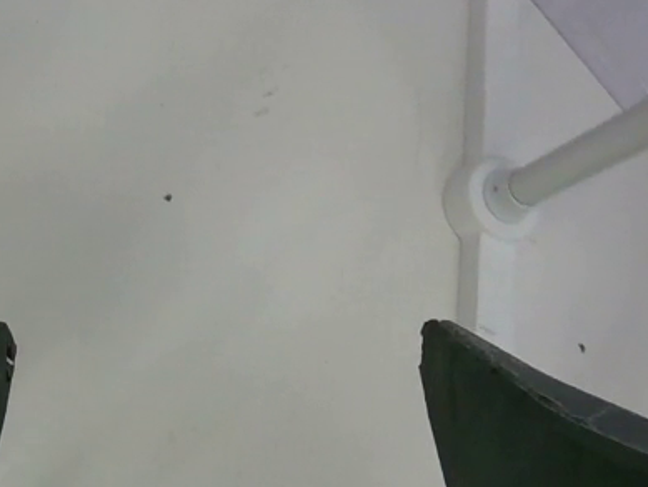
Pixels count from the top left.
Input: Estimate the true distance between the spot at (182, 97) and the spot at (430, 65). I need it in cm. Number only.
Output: 18.9
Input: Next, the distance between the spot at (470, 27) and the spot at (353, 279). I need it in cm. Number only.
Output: 22.1
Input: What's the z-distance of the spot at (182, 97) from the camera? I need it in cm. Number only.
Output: 42.6
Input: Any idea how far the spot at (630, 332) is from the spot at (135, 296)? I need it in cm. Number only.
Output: 35.8
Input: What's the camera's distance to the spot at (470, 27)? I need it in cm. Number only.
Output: 54.5
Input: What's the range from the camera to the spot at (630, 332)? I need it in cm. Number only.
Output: 54.5
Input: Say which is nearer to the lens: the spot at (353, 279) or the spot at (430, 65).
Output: spot at (353, 279)
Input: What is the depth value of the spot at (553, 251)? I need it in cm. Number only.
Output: 53.1
